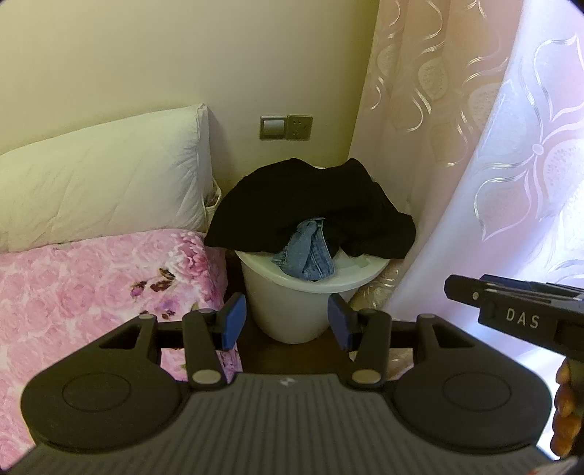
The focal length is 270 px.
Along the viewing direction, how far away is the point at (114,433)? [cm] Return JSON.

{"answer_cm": 3.5}

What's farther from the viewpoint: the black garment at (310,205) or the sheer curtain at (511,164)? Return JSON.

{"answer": "black garment"}

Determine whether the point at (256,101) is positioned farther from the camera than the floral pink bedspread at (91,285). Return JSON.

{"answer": true}

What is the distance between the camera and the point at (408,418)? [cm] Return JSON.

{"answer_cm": 4.3}

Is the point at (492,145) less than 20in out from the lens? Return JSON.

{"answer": true}

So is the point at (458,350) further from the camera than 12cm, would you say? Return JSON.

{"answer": false}

